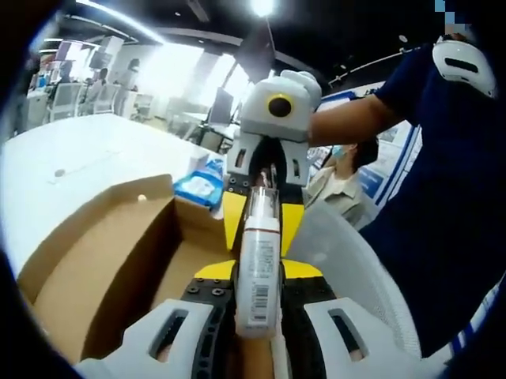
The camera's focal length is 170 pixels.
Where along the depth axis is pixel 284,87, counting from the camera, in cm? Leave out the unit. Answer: 13.7
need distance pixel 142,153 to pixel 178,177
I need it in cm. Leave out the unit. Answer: 20.2
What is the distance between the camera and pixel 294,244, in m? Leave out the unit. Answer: 0.371
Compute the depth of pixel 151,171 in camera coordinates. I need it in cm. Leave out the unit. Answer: 42.8
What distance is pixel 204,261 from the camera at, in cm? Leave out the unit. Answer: 26.0
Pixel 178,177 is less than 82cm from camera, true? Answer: Yes.
